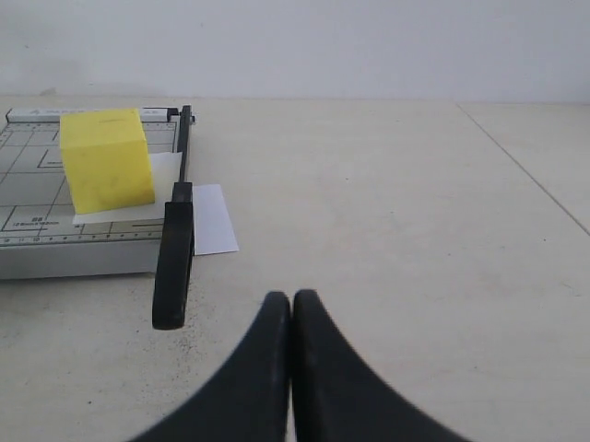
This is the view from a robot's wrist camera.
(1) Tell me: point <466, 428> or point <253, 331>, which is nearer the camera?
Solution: That would be point <253, 331>.
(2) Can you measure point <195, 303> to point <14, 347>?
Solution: I'd say 121 millimetres.
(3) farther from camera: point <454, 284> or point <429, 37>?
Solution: That's point <429, 37>.
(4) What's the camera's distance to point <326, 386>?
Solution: Approximately 74 millimetres.
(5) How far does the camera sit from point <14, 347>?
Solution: Roughly 305 millimetres from the viewpoint.
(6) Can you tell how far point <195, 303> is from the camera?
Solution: I'd say 346 millimetres.
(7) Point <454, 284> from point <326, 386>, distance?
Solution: I'd say 333 millimetres.
